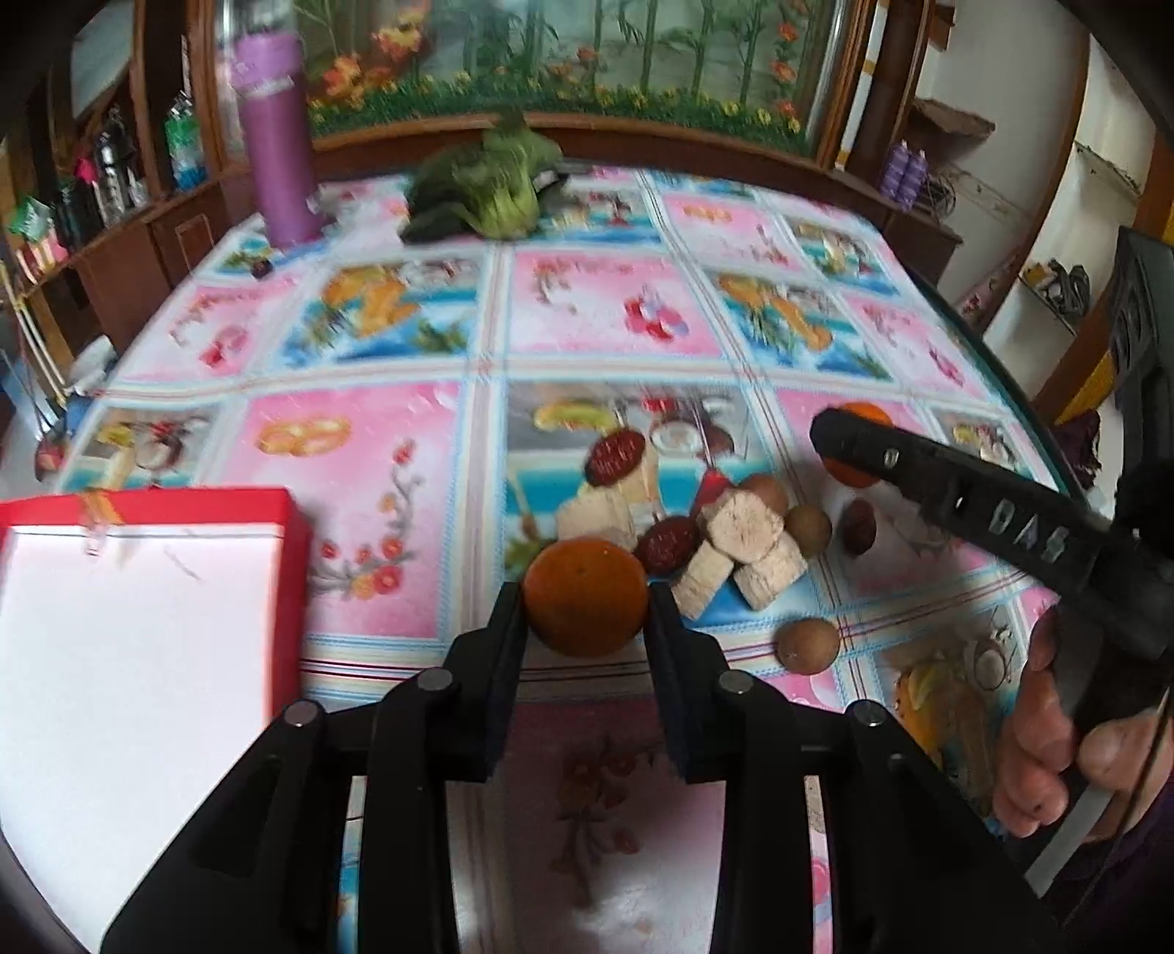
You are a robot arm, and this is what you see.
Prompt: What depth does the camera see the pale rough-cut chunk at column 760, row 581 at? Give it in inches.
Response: 5.8 inches

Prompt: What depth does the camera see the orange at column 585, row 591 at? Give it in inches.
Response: 4.2 inches

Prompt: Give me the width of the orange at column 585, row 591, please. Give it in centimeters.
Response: 3.0 centimeters

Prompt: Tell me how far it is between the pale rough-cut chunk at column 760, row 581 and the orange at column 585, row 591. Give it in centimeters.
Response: 7.5 centimeters

